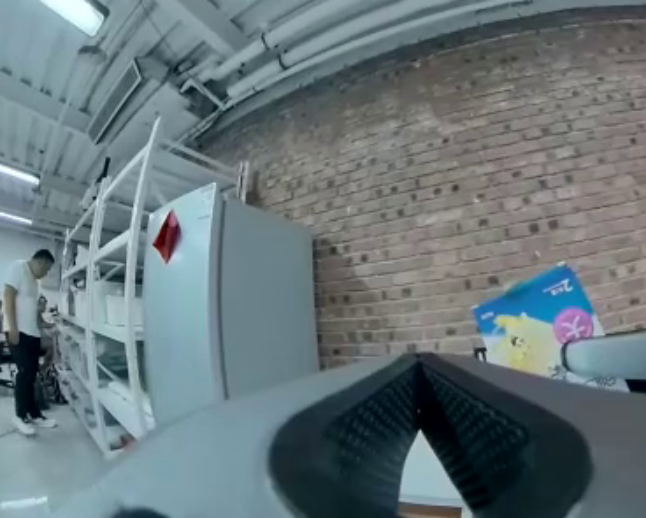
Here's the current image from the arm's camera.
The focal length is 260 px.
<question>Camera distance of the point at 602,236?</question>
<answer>0.602 m</answer>
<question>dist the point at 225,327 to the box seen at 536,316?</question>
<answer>0.857 m</answer>
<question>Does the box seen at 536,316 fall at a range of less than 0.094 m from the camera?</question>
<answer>Nope</answer>
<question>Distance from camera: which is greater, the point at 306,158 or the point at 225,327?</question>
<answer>The point at 306,158</answer>
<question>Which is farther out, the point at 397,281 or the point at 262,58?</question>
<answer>The point at 262,58</answer>
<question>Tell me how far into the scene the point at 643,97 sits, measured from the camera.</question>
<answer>0.443 m</answer>
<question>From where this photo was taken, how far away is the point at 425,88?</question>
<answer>1.091 m</answer>
